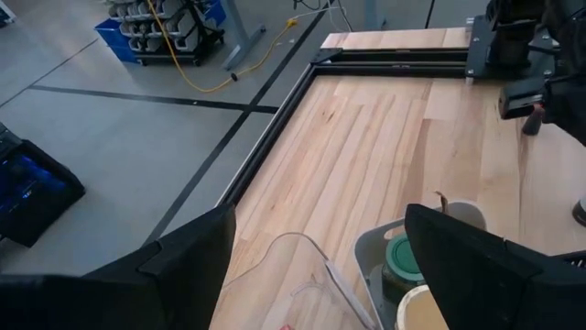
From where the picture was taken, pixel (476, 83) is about 0.53 m away.
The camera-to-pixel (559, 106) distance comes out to 0.28 m.
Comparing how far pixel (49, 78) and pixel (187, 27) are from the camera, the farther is pixel (49, 78).
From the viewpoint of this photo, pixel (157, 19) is 2.57 m away.
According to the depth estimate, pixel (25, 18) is 5.22 m from the camera.
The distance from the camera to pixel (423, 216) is 0.09 m.
